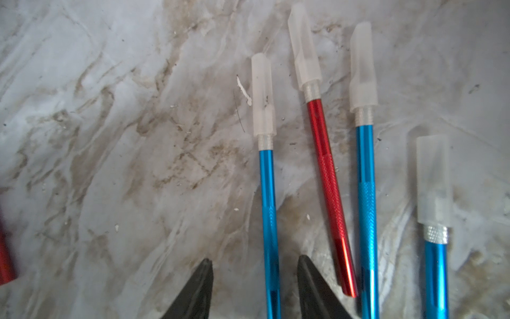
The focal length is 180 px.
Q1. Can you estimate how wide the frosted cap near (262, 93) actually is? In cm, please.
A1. ~1.2 centimetres

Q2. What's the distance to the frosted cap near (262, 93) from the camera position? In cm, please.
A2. ~10.2 centimetres

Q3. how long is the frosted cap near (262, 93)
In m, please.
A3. ~0.048 metres

